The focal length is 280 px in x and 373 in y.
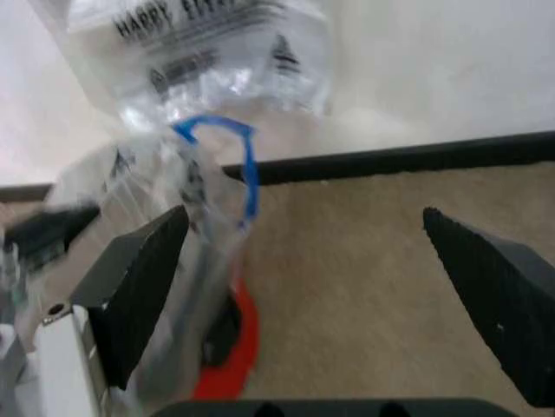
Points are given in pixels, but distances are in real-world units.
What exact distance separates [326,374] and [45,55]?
574 mm

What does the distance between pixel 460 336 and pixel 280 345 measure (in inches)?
10.50

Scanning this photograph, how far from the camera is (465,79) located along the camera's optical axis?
0.39 m

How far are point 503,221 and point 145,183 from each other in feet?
1.72

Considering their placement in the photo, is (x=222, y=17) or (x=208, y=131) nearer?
(x=222, y=17)

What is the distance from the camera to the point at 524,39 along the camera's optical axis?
1.144 ft

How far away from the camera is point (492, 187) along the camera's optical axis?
472 mm

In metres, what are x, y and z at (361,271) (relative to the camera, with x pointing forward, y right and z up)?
(0.476, 0.146, -0.076)

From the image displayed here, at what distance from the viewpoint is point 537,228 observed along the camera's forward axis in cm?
43.0

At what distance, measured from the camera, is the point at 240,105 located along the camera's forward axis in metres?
0.42

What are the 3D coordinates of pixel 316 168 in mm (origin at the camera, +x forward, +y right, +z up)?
(541, 79, 62)

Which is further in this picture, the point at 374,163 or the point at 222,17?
the point at 374,163

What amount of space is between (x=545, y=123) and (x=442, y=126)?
0.15 meters

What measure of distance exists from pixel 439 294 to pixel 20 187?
37.72 inches

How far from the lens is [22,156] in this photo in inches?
24.39

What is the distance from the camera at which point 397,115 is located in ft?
1.46

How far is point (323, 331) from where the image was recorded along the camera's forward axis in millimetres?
452

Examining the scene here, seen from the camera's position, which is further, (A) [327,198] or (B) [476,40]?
(A) [327,198]

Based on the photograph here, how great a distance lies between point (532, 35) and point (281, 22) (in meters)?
0.31

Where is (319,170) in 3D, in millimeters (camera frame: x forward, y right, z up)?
(545, 86, 59)

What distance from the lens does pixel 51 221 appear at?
225 mm
